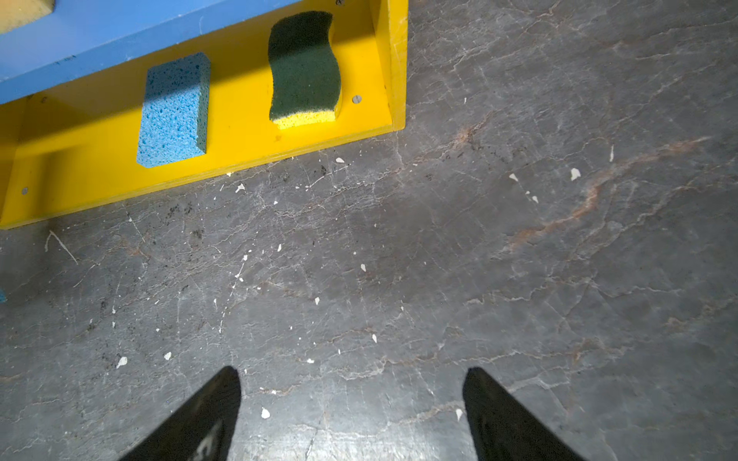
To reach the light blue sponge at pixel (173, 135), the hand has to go left.
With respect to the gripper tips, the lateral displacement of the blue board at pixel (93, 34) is 15 cm to the left.
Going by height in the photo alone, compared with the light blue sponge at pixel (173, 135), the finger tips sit lower.
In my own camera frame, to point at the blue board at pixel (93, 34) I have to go up.
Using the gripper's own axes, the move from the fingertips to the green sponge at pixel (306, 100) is 4 cm to the left, 8 cm up and 21 cm forward.
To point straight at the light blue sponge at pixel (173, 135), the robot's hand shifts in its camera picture up.
